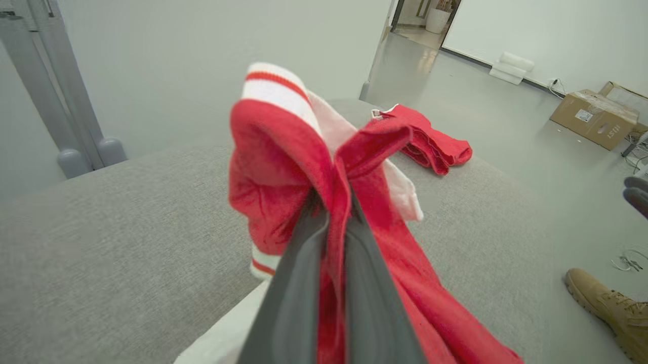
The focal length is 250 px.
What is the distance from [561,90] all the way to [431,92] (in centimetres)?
189.5

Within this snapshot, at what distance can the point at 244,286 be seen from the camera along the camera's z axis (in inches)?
7.74

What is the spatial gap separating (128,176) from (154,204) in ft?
0.217

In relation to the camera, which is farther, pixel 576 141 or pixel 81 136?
pixel 576 141

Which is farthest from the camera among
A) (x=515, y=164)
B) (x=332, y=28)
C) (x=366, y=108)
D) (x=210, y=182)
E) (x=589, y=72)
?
(x=589, y=72)

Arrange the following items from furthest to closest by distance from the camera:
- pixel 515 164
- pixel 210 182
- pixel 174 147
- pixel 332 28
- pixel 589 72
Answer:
pixel 589 72, pixel 515 164, pixel 332 28, pixel 174 147, pixel 210 182

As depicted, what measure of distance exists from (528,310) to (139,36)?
719 millimetres

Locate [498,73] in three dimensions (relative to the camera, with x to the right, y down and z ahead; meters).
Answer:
(2.098, -1.196, 2.881)

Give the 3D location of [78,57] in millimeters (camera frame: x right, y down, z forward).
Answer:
(-416, -196, 396)

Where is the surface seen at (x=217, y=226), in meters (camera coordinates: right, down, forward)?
(-0.101, 0.051, 0.235)

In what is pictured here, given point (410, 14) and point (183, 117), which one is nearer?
point (183, 117)

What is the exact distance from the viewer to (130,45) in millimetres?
441

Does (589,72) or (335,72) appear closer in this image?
(335,72)

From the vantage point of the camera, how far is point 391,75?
2283 millimetres

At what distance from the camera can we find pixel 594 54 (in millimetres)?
2400

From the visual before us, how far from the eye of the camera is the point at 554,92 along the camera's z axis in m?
2.740

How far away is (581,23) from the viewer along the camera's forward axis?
7.756 feet

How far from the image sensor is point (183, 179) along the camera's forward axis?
0.280 metres

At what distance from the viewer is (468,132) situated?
5.298ft

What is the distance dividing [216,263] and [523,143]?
2.025 metres

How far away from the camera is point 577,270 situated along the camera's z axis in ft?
2.268

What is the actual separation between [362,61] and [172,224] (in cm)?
101.0

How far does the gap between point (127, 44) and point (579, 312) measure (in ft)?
4.105
